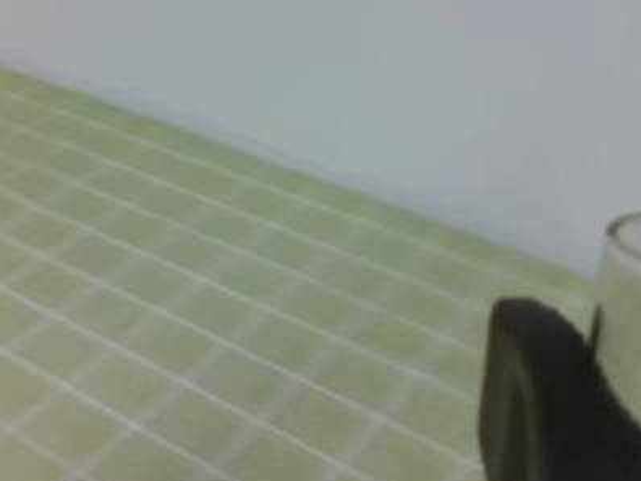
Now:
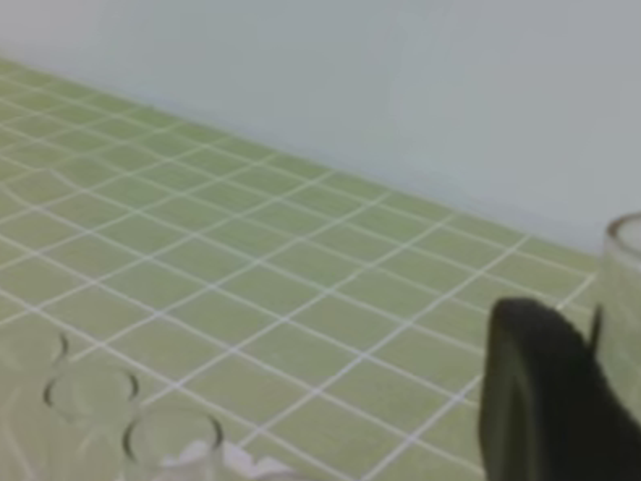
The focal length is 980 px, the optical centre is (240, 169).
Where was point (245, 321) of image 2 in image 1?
[190, 348]
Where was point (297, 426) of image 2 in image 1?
[238, 458]
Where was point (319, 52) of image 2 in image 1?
[248, 55]
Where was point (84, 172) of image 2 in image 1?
[34, 184]
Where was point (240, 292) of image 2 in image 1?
[185, 315]
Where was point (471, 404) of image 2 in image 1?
[388, 420]
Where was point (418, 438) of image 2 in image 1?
[342, 460]
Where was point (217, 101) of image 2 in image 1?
[155, 94]
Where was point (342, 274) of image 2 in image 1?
[276, 286]
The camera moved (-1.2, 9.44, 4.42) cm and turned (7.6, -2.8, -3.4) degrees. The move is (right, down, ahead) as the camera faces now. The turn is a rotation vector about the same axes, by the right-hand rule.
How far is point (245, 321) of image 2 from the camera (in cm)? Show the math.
In image 1: (190, 348)
Lens distortion: small
Without the rotation = (190, 348) rotated by (-7.6, 2.8, 3.4) degrees = (222, 484)
Parallax in y = 484 - 321 = 163 px
Pixels from centre = 484 - 169 = 315 px
Depth = (focal length × move down - pixels from centre × move ahead) / parallax = (980 × 9.44 - 315 × 4.42) / 163 = (9251.2 - 1392.3) / 163 = 7858.9 / 163 = 48.2 cm
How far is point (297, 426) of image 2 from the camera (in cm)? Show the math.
In image 1: (238, 458)
Lens distortion: small
Without the rotation = (238, 458) rotated by (-7.6, 2.8, 3.4) degrees = (265, 607)
Parallax in y = 607 - 426 = 181 px
Pixels from centre = 607 - 169 = 438 px
Depth = (focal length × move down - pixels from centre × move ahead) / parallax = (980 × 9.44 - 438 × 4.42) / 181 = (9251.2 - 1935.96) / 181 = 7315.24 / 181 = 40.4 cm
